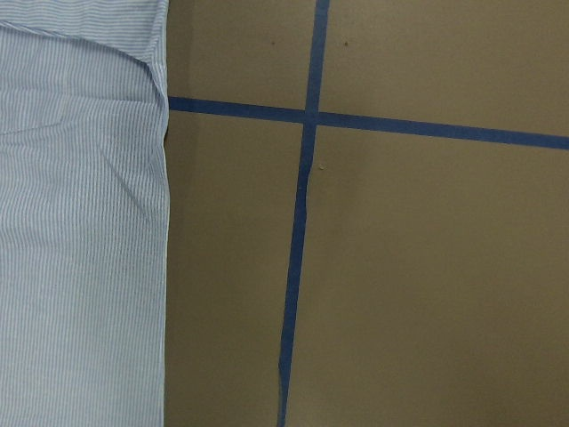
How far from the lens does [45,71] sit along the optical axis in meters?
0.297

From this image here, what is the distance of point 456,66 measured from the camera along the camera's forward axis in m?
0.312

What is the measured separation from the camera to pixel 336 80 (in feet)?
1.015

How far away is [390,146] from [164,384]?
25.1cm

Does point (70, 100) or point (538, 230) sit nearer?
point (70, 100)

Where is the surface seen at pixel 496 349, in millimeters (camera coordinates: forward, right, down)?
(324, 166, 108)

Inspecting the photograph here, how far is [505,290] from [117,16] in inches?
14.01

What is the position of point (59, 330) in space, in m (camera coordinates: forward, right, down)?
(0.308, -0.170, 0.089)

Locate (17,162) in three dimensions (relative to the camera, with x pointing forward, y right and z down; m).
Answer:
(0.299, -0.196, -0.036)

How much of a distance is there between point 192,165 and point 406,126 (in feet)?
0.541

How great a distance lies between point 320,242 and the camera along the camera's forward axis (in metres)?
0.314

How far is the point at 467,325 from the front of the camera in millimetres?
322

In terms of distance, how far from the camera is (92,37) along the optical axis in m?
0.295

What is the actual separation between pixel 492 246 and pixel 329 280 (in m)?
0.130

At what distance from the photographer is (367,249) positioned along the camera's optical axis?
316mm

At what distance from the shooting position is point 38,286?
30.5 centimetres

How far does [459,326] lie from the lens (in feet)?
1.054

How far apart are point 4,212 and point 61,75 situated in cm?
10.8

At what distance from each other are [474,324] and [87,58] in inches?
13.95
